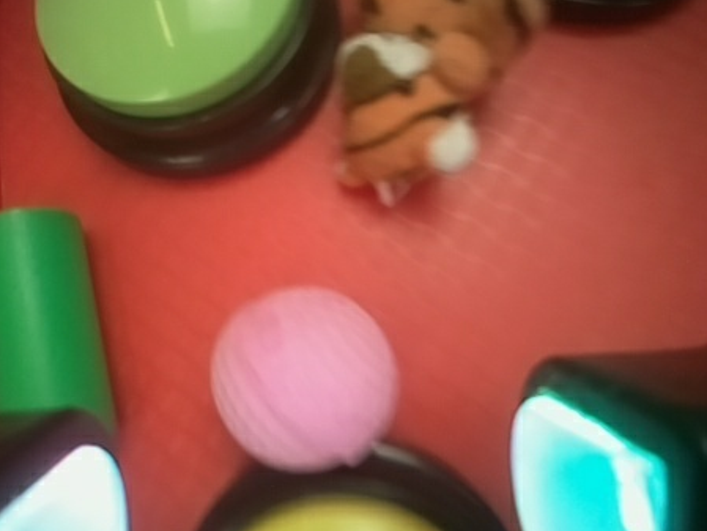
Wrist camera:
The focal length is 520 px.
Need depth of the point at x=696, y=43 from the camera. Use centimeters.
approximately 15.2 cm
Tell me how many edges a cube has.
A cube has twelve edges.
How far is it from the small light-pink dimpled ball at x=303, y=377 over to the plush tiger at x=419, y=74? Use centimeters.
approximately 7.2 cm
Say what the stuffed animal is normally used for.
playing or cuddling
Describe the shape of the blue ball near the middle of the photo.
The ball is round, but it is pink rather than blue.
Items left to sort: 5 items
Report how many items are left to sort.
5 items
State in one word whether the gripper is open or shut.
open
